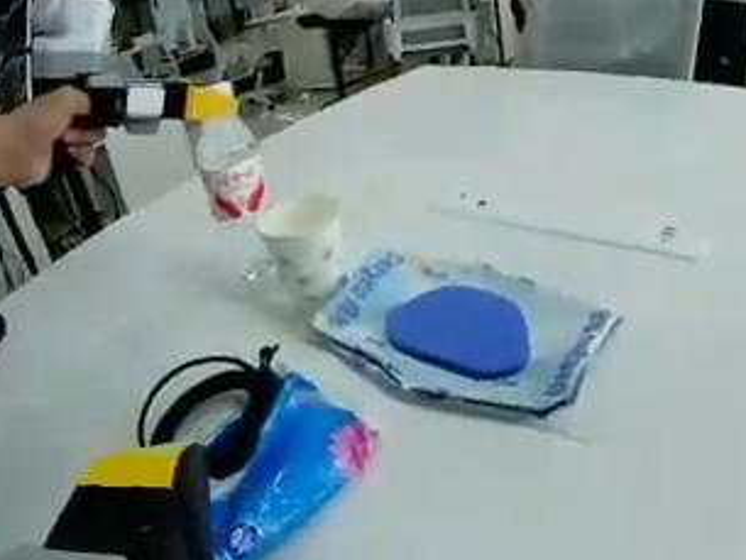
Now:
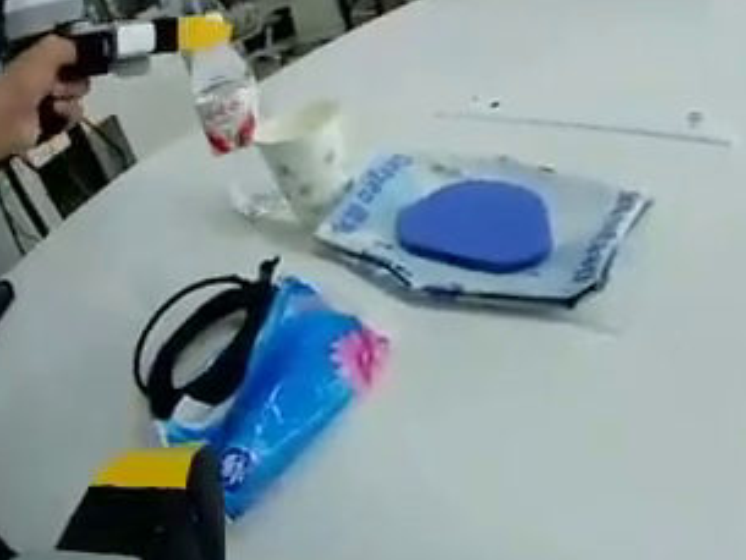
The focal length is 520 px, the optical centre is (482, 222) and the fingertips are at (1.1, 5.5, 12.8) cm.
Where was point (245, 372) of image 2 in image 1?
[251, 456]
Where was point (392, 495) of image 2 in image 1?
out of view
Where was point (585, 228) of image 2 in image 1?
[560, 344]
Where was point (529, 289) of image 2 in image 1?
[508, 398]
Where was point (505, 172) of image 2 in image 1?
[487, 280]
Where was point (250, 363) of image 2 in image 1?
[257, 450]
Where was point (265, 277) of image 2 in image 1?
[265, 364]
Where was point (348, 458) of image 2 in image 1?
[341, 543]
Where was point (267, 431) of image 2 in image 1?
[272, 510]
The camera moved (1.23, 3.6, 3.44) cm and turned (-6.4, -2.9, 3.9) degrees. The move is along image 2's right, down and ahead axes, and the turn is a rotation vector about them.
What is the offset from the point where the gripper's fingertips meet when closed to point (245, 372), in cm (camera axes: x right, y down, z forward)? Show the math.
Same point in image 1: (251, 456)
Lens distortion: too large to triangulate
Depth ≈ 25.2 cm
Right of the camera ≈ -12.8 cm
Down from the camera ≈ 8.2 cm
From the fingertips = (right, down, depth) − fingertips = (-12.8, 8.2, 25.2) − (1.1, 5.5, 12.8) = (-13.9, 2.7, 12.4) cm
If I closed now, would that point be between the fingertips? no
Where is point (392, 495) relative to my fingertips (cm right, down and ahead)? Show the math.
Same point in image 1: out of view, so can't triangulate
Depth ≈ 21.1 cm
Right of the camera ≈ -4.1 cm
Down from the camera ≈ 12.4 cm
From the fingertips = (right, down, depth) − fingertips = (-4.1, 12.4, 21.1) − (1.1, 5.5, 12.8) = (-5.2, 6.9, 8.3) cm
If I closed now, would that point be between the fingertips? no
